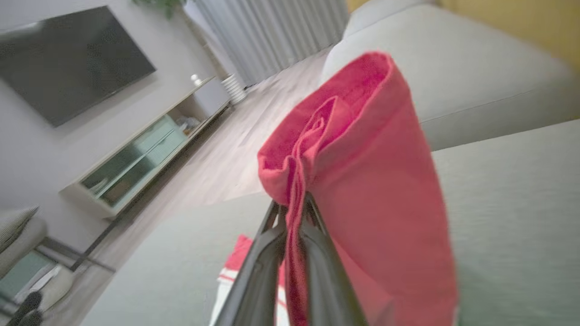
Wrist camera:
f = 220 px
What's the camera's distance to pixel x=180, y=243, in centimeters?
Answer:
45.3 centimeters
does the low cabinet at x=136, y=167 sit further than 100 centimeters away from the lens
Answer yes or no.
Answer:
Yes
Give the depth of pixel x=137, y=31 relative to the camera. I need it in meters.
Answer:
2.334 meters
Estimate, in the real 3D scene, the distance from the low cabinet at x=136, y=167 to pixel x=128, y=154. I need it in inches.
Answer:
5.0 inches
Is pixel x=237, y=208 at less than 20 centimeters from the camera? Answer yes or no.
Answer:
No
